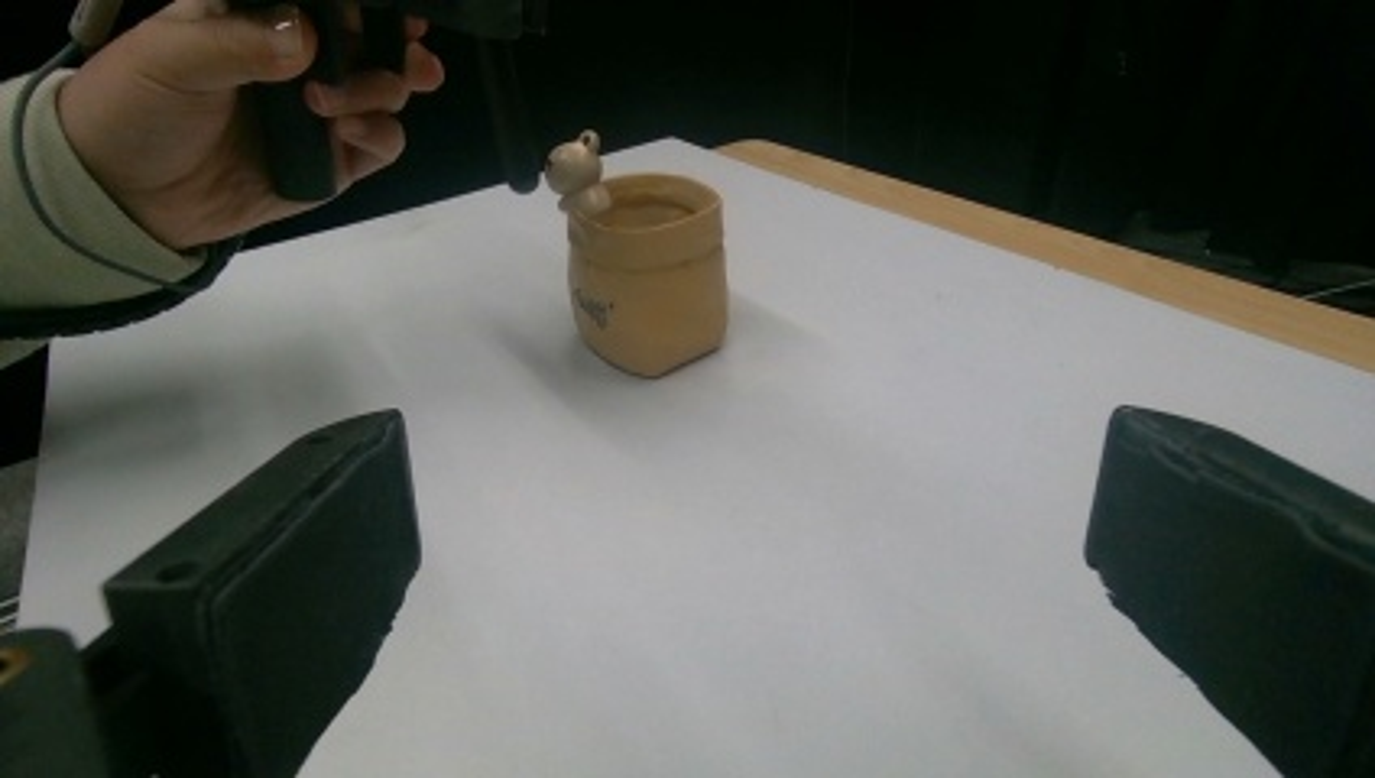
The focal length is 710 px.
A ruler laid along the tan pot would read about 10.5 centimeters.
Along the camera's viewing axis, the tan pot is 31.4 centimeters out.
A grasp on the tan pot requires a jaw opening of about 7.5 centimeters.
